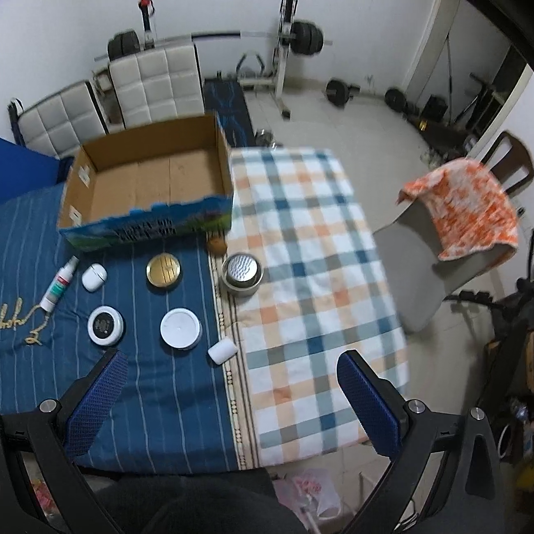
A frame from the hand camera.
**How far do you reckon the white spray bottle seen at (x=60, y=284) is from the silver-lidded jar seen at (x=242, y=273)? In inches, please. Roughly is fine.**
15 inches

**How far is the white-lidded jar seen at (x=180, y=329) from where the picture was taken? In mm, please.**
401 millimeters

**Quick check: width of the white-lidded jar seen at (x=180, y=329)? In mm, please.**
70 millimeters

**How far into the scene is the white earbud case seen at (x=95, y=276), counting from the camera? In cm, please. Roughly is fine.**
45 centimeters

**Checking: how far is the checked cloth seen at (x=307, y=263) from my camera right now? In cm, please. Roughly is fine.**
47 centimeters

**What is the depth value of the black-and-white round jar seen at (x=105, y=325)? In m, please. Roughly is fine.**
0.41 meters

